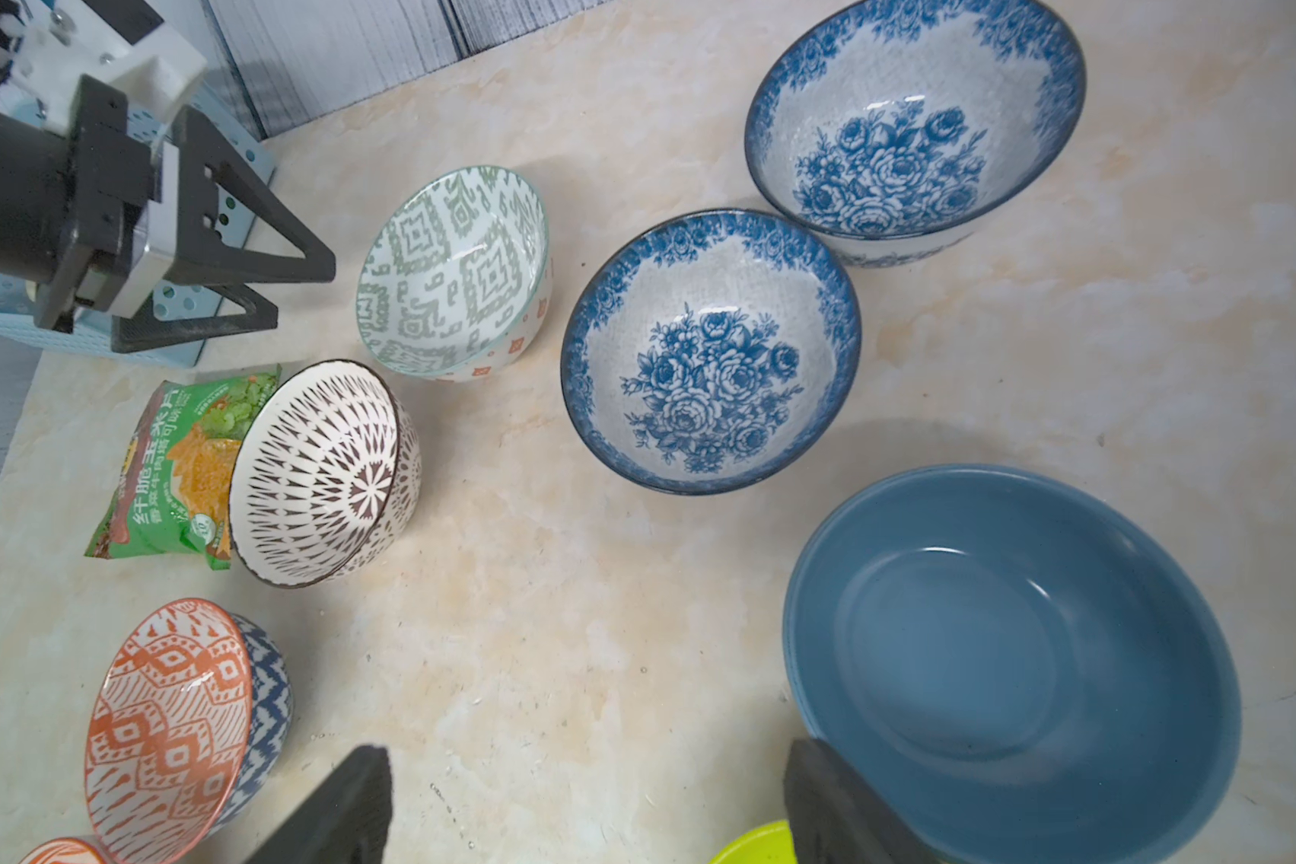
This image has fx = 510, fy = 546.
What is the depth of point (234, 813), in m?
0.239
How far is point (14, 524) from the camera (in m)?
0.444
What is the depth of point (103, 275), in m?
0.205
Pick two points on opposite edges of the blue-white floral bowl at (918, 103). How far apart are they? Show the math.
Physical span ~ 11.0 cm
Edge pixels: (834, 14), (997, 206)
Span in pixels = sqrt((997 - 834)**2 + (206 - 14)**2) = 252 px
